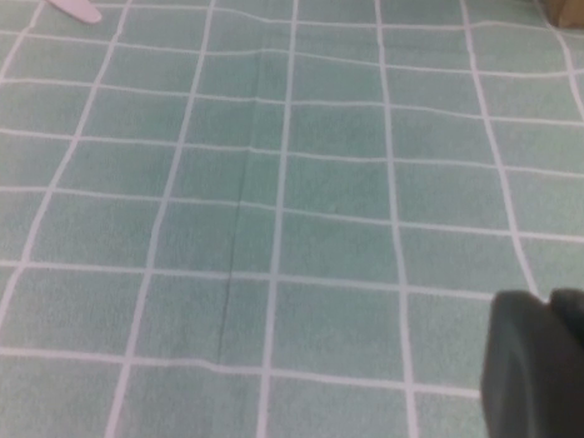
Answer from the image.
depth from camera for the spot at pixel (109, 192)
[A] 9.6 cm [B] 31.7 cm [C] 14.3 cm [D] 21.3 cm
[B] 31.7 cm
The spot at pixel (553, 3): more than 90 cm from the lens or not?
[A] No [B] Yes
[A] No
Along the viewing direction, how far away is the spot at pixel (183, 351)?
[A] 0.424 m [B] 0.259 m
[B] 0.259 m
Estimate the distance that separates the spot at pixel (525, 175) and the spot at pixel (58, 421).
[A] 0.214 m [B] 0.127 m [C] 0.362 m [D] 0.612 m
[A] 0.214 m
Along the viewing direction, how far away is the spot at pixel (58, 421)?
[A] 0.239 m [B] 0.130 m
[A] 0.239 m
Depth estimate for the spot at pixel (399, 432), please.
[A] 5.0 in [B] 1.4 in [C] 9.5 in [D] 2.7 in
[C] 9.5 in
